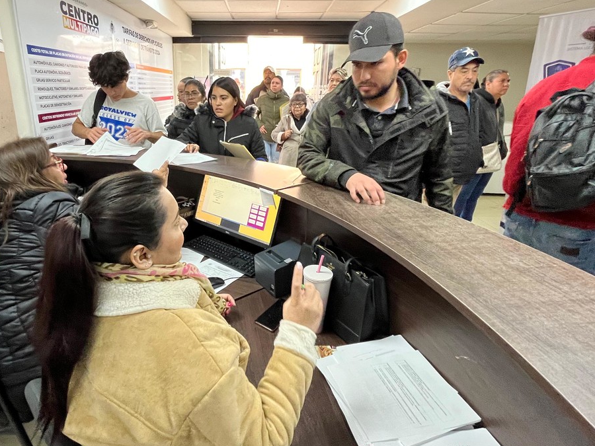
Input: Looking at this photo, what's the depth of the black backpack? [centimetres] Digits only.
Output: 111.8
Input: Between the black backpack located at (574, 148) and the black handbag located at (350, 293), what's the distance? [centimetres] Digits only.
Output: 80.1
Input: Depth of the black handbag from the viewer? [centimetres] Digits only.
Output: 90.4
